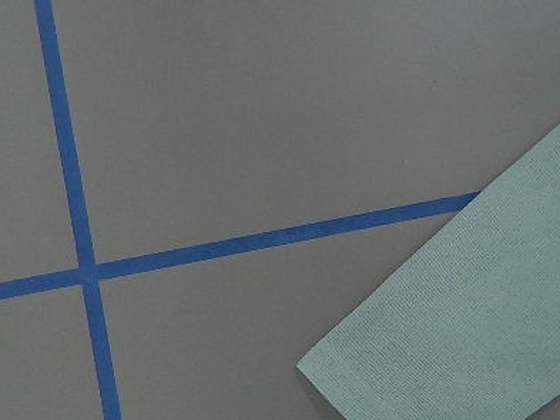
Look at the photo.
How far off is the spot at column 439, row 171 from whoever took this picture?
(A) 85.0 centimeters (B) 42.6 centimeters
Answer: B
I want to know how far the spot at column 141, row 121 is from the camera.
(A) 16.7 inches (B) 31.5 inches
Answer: A
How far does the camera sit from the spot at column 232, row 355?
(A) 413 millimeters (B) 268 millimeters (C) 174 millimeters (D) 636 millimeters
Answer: A
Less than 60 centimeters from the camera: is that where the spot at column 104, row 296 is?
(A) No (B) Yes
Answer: B
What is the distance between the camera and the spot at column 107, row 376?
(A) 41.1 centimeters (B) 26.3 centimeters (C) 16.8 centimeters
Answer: A
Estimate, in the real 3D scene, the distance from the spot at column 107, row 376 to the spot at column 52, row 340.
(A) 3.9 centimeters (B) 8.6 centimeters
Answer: A
